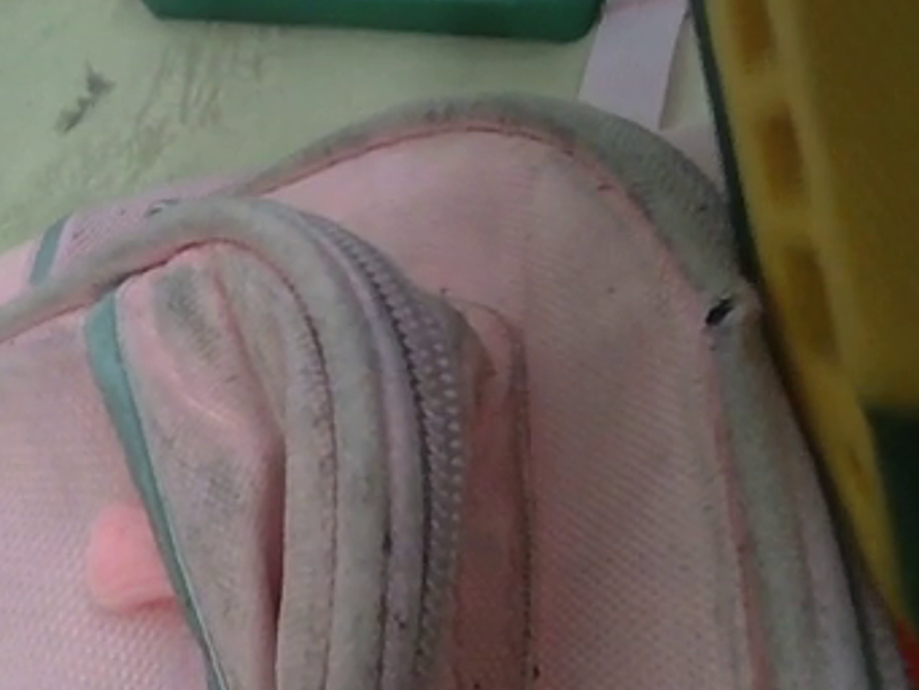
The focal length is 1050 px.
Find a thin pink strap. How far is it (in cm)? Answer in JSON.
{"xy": [626, 74], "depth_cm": 31.5}
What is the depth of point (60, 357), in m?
0.139
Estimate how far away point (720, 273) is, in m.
0.093
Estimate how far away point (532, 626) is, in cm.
9.6
